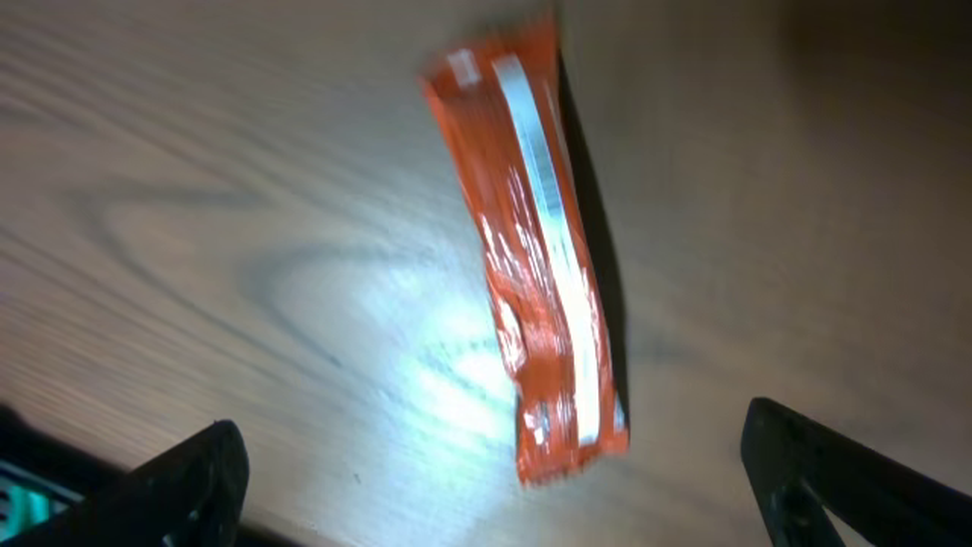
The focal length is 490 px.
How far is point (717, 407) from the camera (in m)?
0.20
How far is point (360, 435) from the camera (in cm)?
25.0
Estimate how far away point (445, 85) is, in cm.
17.9
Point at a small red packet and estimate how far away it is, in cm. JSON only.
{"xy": [491, 82], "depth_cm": 16.9}
